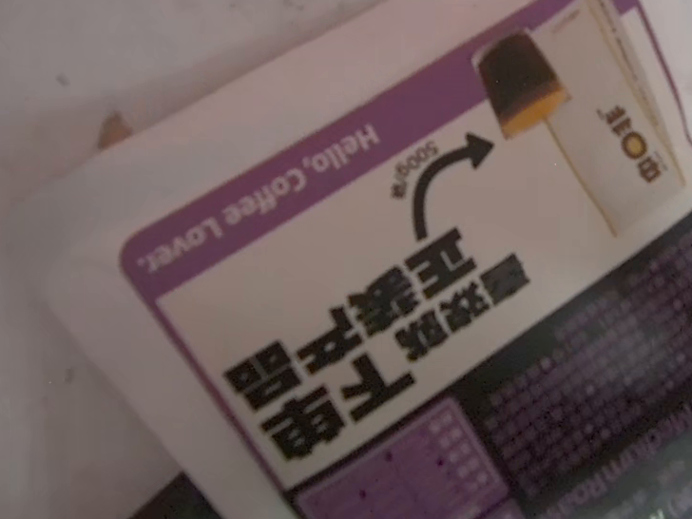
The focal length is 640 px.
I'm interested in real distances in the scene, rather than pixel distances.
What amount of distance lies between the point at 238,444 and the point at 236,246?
2.7 centimetres

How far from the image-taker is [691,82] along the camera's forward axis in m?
0.097

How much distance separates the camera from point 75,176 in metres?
0.099

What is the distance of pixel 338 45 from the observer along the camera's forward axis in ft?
0.304

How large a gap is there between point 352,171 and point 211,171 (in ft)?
0.062

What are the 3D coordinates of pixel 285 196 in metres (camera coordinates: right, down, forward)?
(-0.008, -0.009, 0.095)

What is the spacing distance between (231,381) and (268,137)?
1.28 inches

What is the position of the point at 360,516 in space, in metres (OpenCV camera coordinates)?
(0.004, 0.035, 0.107)

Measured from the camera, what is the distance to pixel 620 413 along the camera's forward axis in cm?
10.5

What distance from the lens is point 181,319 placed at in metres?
0.101

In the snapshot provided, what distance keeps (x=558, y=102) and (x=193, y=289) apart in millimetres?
58

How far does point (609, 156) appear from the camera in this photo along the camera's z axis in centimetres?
9.4

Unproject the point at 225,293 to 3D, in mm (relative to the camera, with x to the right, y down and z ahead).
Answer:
(-15, 4, 99)

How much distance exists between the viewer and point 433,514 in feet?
0.352

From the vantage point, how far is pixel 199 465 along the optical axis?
10.7 cm

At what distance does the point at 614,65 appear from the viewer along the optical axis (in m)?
0.092

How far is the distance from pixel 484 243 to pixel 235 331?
0.120 ft
